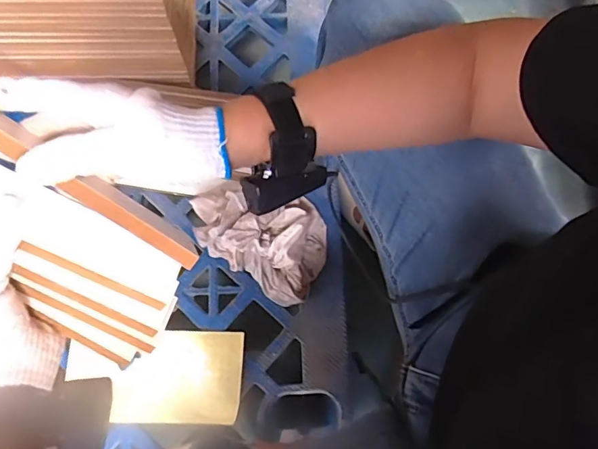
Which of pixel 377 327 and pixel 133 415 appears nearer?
pixel 133 415

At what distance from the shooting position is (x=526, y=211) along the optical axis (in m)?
0.45

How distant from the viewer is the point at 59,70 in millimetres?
737

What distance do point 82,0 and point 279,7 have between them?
373mm

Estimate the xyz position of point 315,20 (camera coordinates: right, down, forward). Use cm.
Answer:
(3.1, -36.2, 84.1)

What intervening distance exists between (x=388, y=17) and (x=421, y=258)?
233 mm

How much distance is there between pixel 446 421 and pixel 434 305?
0.12 m

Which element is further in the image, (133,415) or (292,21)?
(292,21)

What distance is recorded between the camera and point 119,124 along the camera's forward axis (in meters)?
0.31

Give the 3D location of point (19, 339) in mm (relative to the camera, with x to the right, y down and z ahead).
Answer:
(-180, 74, 310)

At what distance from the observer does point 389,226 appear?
0.49 m

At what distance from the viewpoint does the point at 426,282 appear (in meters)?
0.49

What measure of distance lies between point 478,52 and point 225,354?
0.52 m

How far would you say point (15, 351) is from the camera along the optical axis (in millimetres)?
309

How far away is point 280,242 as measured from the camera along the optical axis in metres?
0.68

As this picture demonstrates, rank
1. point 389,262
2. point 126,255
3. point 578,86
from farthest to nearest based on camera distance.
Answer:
point 389,262 → point 126,255 → point 578,86

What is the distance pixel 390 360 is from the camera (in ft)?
2.73

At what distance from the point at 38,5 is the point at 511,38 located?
0.56m

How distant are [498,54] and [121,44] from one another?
0.53 m

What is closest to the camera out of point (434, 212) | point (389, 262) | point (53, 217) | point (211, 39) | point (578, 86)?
point (578, 86)

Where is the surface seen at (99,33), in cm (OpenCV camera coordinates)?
(-26.8, -25.7, 64.7)

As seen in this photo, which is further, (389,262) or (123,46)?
(123,46)

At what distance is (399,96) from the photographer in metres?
0.36
